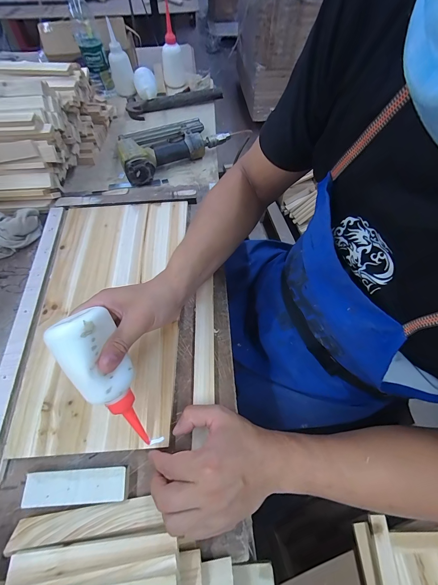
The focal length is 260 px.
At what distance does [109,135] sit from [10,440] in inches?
27.18

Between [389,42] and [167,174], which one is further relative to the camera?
[167,174]

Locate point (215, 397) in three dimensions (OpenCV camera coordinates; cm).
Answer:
(-0.5, 13.9, 33.8)

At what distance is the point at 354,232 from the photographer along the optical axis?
0.274 meters

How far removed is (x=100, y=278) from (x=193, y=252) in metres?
0.189

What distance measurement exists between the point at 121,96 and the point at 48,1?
1140 millimetres

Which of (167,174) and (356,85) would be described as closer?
(356,85)

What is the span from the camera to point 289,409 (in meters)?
0.418

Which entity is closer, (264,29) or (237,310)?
(237,310)

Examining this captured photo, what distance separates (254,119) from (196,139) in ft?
5.242

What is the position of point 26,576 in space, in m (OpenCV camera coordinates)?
(-0.177, 0.260, 0.235)

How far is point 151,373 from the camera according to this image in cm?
35.3

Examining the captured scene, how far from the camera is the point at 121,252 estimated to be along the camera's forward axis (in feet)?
1.513

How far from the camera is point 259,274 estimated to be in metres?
0.531

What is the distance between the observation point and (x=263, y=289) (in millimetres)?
509

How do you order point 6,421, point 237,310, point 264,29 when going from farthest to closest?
point 264,29 > point 237,310 > point 6,421

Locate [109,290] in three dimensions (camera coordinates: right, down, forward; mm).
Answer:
(-130, -2, 306)

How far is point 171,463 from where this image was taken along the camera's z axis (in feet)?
0.875

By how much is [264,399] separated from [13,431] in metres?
0.348

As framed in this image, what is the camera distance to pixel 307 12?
56.29 inches

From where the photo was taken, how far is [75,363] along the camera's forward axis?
0.248m

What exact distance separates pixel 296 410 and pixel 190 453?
0.716 ft

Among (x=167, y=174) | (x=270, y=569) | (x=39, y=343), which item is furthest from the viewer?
(x=167, y=174)
